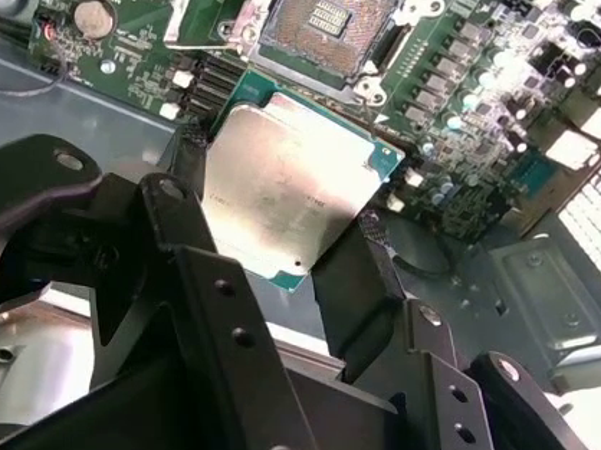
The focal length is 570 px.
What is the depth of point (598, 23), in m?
0.294
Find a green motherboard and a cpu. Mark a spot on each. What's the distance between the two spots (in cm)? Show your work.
Green motherboard: pixel (465, 72), depth ≈ 31.3 cm
Cpu: pixel (299, 194), depth ≈ 15.0 cm
Offset in the image plane ≈ 13.5 cm
Depth offset = 31.3 - 15.0 = 16.3 cm
Straight-line distance = √(offset in the image plane² + depth offset²) = √(13.5² + 16.3²) = 21.2 cm
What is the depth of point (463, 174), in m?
0.351
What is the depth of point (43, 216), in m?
0.100
